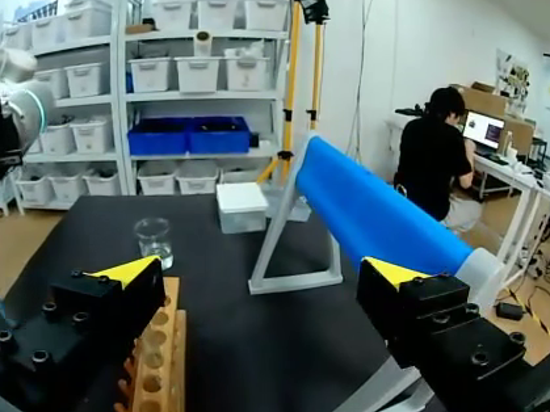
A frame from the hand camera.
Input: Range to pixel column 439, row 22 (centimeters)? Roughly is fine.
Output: About 221 centimeters.
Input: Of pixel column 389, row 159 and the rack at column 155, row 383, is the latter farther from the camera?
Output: No.
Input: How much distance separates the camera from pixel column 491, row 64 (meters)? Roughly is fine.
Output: About 2.59 meters.
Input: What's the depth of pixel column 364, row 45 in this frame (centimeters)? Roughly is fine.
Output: About 217 centimeters.
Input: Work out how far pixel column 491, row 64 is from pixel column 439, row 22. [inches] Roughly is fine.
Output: About 48 inches.
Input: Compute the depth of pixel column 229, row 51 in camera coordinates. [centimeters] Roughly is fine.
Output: About 155 centimeters.
